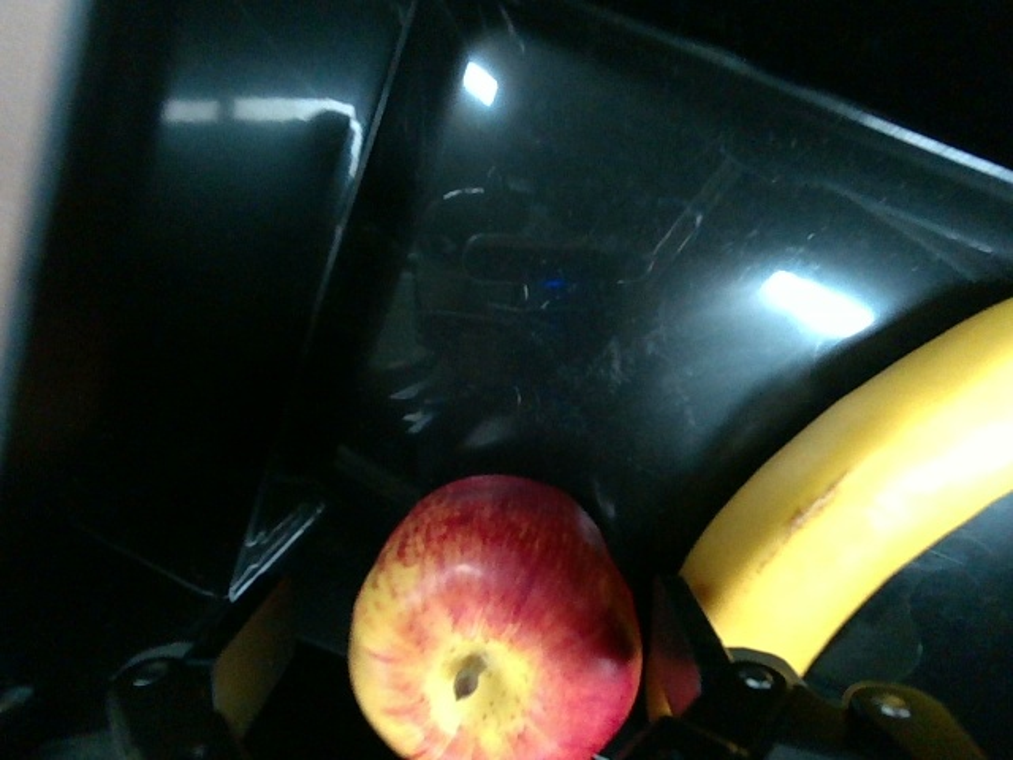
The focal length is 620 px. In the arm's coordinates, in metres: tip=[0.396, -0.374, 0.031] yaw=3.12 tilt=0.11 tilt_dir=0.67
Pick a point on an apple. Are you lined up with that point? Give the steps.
Apple: at (496, 619)
Where the gripper would land: (472, 618)
Gap right in the image ≈ 0.010 m
Gap up in the image ≈ 0.017 m
Image right, in the arm's axes = (cos(yaw), sin(yaw)) = (cos(3.12), sin(3.12)) = (-1.000, 0.022)
Image up, in the arm's axes = (-sin(yaw), cos(yaw)) = (-0.022, -1.000)
Move = gap right × image right + gap up × image up = 0.010 × (-1.000, 0.022) + 0.017 × (-0.022, -1.000) = (-0.010, -0.017) m
Goal = tip + move = (0.396, -0.374) + (-0.010, -0.017) = (0.386, -0.391) m
Length of the move = √((-0.010)² + (-0.017)²) = 0.01972 m
Lined up (within 0.02 m)? 0.01972 < 0.02, so yes
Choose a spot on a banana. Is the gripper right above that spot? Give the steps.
Banana: at (872, 505)
Where the gripper would land: (472, 618)
Gap right in the image ≈ 0.099 m
Gap up in the image ≈ 0.033 m
Image right, in the arm's axes = (cos(yaw), sin(yaw)) = (cos(3.12), sin(3.12)) = (-1.000, 0.022)
Image up, in the arm's axes = (-sin(yaw), cos(yaw)) = (-0.022, -1.000)
Move = gap right × image right + gap up × image up = 0.099 × (-1.000, 0.022) + 0.033 × (-0.022, -1.000) = (-0.100, -0.031) m
Goal = tip + move = (0.396, -0.374) + (-0.100, -0.031) = (0.296, -0.405) m
Length of the move = √((-0.100)² + (-0.031)²) = 0.105 m
Lined up (within 0.02 m)? 0.105 ≥ 0.02, so no
